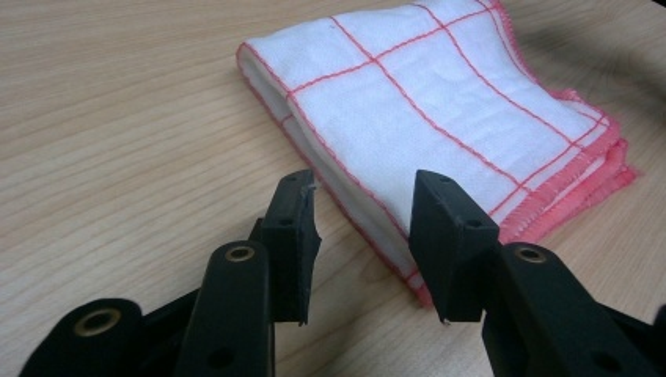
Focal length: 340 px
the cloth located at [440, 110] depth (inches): 6
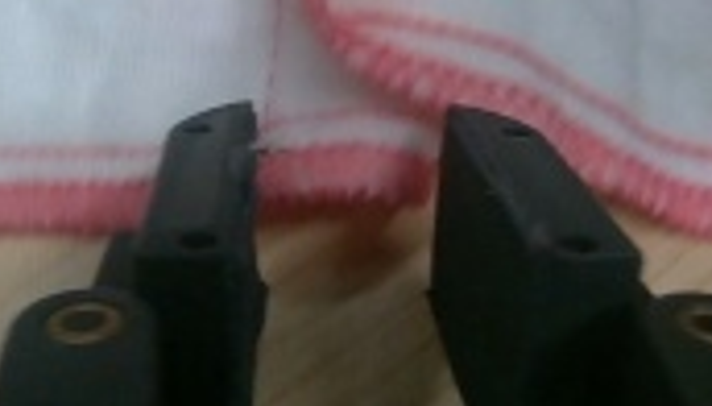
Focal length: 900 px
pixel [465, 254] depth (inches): 3
